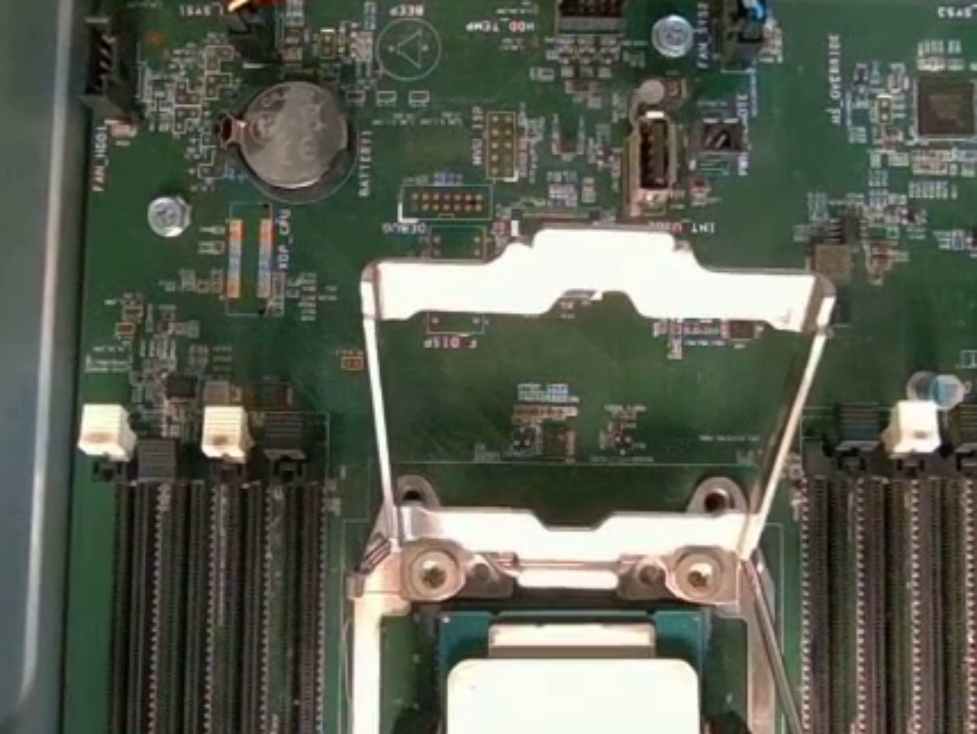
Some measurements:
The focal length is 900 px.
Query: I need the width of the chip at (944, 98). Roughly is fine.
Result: around 1 centimeter
